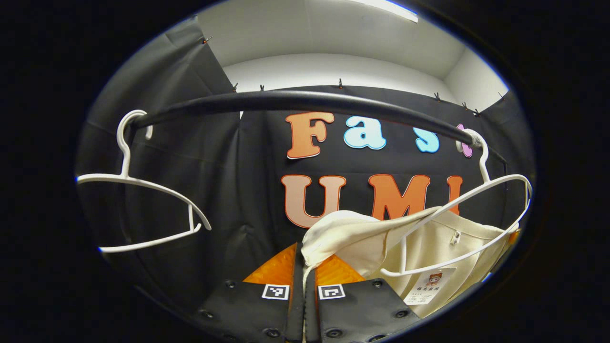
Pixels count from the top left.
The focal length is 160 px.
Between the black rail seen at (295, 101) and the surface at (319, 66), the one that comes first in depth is the black rail seen at (295, 101).
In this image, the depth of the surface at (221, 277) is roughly four hundred eighty-eight millimetres.
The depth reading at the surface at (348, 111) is one hundred one millimetres.
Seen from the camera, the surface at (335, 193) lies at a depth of six hundred eighty-six millimetres.
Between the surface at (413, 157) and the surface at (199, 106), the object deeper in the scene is the surface at (413, 157).
